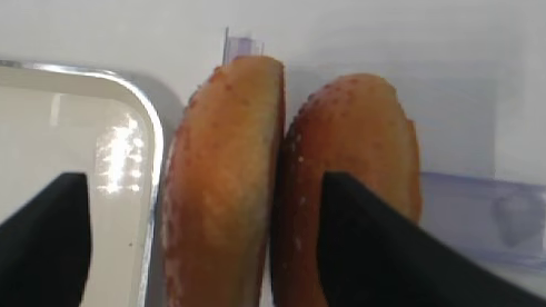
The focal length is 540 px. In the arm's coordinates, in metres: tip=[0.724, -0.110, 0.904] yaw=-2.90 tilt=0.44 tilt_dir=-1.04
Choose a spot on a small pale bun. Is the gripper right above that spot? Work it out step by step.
Small pale bun: at (218, 190)
Spot straight below the gripper: (203, 207)
Offset right in the image ≈ 0.003 m
Offset up in the image ≈ 0.004 m
Image right, in the arm's axes = (cos(yaw), sin(yaw)) = (cos(-2.90), sin(-2.90)) = (-0.971, -0.239)
Image up, in the arm's axes = (-sin(yaw), cos(yaw)) = (0.239, -0.971)
Move = offset right × image right + offset up × image up = 0.003 × (-0.971, -0.239) + 0.004 × (0.239, -0.971) = (-0.002, -0.005) m
New position = tip + move = (0.724, -0.110) + (-0.002, -0.005) = (0.722, -0.115) m
Length of the move = √((-0.002)² + (-0.005)²) = 0.005 m
Lined up (within 0.02 m)? 0.005 < 0.02, so yes
